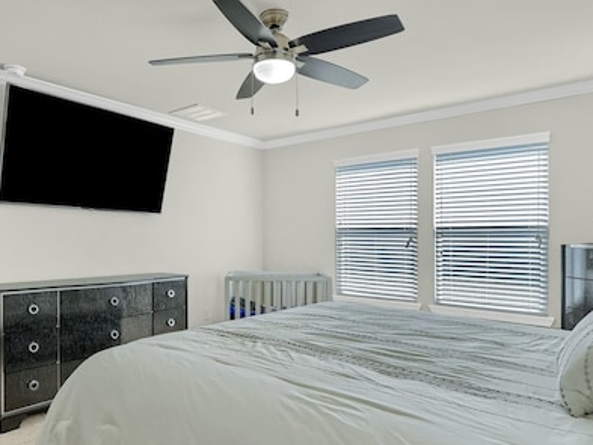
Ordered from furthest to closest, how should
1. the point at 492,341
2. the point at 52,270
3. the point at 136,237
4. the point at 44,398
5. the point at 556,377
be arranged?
1. the point at 136,237
2. the point at 52,270
3. the point at 44,398
4. the point at 492,341
5. the point at 556,377

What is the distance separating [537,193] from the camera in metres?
4.10

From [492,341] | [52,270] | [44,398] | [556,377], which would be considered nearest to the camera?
[556,377]

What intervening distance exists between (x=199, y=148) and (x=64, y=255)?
74.6 inches

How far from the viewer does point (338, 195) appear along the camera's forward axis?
202 inches

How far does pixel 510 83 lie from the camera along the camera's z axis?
3.84m

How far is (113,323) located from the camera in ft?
11.0

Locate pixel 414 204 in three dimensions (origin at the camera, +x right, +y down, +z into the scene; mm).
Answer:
(1142, -169, 4668)

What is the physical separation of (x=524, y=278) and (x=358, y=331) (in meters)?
2.49

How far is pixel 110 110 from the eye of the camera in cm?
374

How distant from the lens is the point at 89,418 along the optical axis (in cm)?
152

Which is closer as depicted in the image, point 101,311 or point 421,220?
point 101,311

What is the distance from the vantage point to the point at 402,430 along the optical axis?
3.57 ft

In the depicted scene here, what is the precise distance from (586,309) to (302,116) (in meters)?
2.82

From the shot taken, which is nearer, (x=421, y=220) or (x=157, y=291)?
(x=157, y=291)

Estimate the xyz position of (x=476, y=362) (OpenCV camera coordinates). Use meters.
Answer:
(0.66, 0.53, 1.75)

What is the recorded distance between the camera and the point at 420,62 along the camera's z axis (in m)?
3.30

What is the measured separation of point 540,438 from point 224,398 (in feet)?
2.66

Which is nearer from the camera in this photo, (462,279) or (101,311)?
(101,311)

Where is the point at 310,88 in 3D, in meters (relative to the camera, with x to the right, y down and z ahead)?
(0.08, -1.07, 3.70)

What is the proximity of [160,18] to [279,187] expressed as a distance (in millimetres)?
3229

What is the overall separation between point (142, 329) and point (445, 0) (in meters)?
3.10

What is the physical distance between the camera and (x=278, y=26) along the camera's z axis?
2.47 meters
